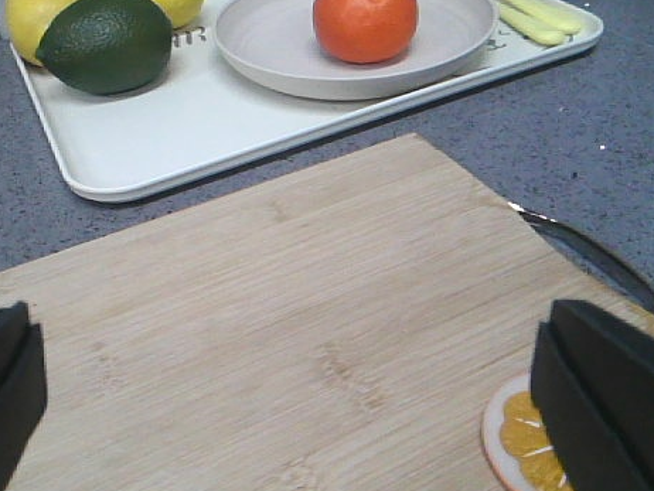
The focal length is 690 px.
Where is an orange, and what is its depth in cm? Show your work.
Position in the image: (365, 6)
Edges: (313, 15), (416, 15)
Apparent span = 416 - 313 = 103 px
Real span: about 6.7 cm
Distance = focal length * real span / apparent span = 690 * 6.7 / 103 = 44.9 cm
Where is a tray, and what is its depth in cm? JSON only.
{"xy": [205, 122], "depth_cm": 43.4}
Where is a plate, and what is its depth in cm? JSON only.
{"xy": [265, 30], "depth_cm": 54.3}
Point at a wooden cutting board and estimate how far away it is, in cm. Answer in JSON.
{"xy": [278, 355], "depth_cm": 26.7}
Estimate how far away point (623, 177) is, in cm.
35.9
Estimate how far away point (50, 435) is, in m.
0.25
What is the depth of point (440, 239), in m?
0.31
